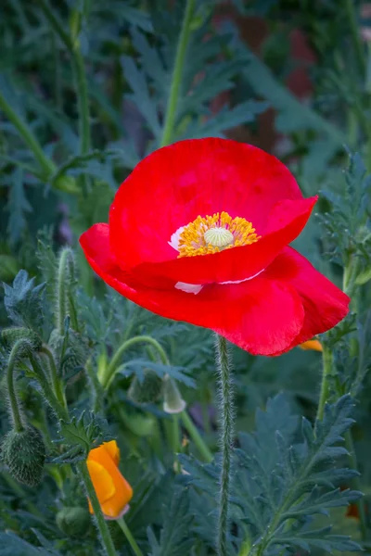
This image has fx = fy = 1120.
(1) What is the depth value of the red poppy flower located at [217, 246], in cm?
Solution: 32.8cm or so.
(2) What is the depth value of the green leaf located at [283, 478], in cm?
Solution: 36.6cm or so.
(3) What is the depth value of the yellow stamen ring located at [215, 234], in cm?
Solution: 32.9cm or so.
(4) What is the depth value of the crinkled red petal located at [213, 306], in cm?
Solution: 30.0cm or so.
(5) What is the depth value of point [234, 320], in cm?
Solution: 29.5cm or so.
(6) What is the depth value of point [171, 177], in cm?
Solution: 34.0cm or so.
